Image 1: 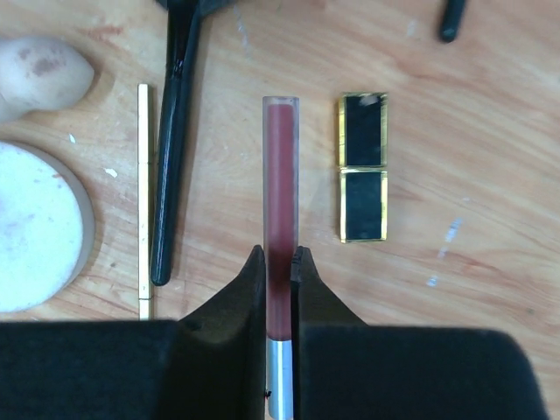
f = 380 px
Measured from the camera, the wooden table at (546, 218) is 20.9 cm away.
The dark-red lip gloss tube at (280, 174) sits 13.1 cm from the camera.
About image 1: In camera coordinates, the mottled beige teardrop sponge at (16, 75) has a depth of 16.7 cm.
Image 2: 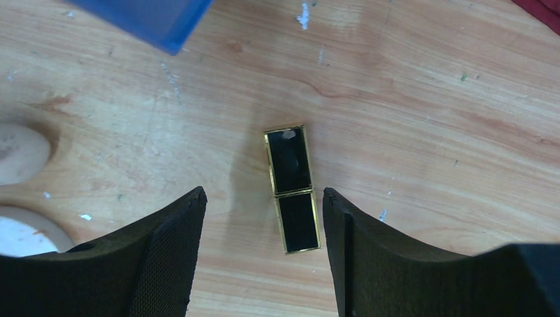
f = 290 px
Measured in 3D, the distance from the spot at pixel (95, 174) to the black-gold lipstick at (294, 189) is 12.2 cm.
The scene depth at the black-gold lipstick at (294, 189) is 16.4 cm.
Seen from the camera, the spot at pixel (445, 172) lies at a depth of 19.2 cm.
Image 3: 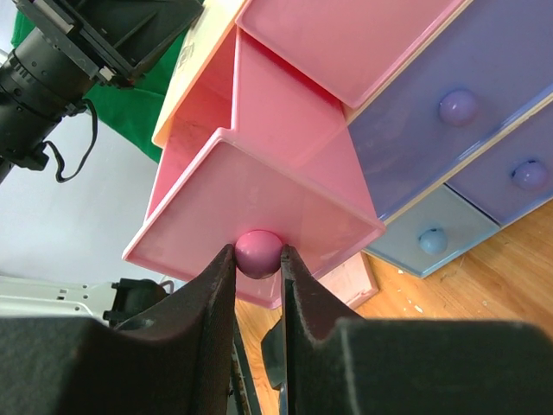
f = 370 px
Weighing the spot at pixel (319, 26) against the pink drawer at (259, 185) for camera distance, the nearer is the pink drawer at (259, 185).
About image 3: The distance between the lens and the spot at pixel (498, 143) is 22.2 cm.
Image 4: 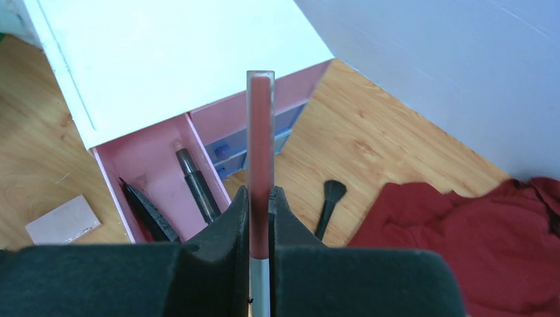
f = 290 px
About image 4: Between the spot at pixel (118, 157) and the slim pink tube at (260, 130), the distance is 19.3 cm.
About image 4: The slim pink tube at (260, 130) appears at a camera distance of 13.2 cm.
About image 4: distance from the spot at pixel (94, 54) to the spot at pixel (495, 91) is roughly 57.6 cm
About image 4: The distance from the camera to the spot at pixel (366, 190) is 51.3 cm.
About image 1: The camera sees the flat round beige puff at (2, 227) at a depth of 19.6 cm.
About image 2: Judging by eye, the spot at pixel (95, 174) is 17.7 cm from the camera.
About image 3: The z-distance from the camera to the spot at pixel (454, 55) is 18.3 cm.
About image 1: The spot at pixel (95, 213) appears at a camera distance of 20.7 cm.
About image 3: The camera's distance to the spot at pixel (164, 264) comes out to 15.6 cm.
